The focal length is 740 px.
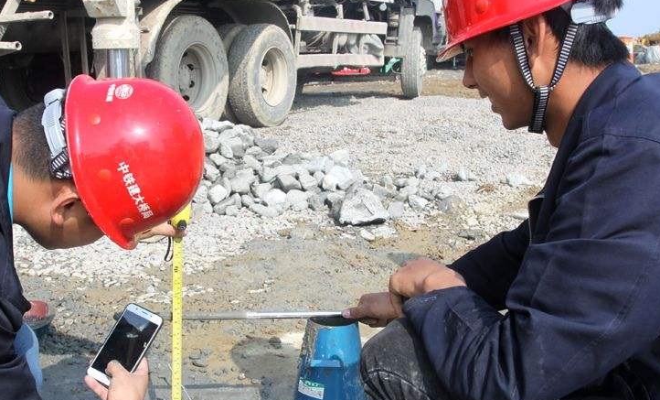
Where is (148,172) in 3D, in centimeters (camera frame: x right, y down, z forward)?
(-40, -6, 161)

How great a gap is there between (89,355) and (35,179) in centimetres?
185

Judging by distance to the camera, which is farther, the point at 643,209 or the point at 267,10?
the point at 267,10

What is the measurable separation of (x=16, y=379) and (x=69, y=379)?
1.57 meters

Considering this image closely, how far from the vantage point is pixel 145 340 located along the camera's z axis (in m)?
2.22

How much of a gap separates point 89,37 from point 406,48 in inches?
262

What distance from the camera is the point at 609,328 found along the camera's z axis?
1482mm

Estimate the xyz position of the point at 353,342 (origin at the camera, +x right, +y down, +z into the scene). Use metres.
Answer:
(0.07, 0.46, 2.40)

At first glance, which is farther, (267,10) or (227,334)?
(267,10)

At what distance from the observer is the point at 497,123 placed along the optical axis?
9.28m

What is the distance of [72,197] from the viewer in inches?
63.3

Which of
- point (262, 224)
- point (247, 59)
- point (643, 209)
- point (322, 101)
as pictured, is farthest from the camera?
point (322, 101)

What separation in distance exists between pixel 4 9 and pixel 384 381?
17.6 ft

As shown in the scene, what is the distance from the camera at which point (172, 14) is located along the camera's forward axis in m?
7.75

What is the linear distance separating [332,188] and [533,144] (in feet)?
10.7

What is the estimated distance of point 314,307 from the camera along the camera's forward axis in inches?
157

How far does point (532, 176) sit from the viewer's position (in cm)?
704

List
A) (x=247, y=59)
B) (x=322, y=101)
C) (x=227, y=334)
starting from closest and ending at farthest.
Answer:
(x=227, y=334)
(x=247, y=59)
(x=322, y=101)

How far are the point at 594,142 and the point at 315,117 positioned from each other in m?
8.70

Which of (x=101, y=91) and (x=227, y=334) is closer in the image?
(x=101, y=91)

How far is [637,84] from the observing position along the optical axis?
1644 millimetres

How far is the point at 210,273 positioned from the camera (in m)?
4.37

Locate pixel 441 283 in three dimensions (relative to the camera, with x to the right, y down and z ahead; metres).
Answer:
(0.28, 0.21, 1.91)
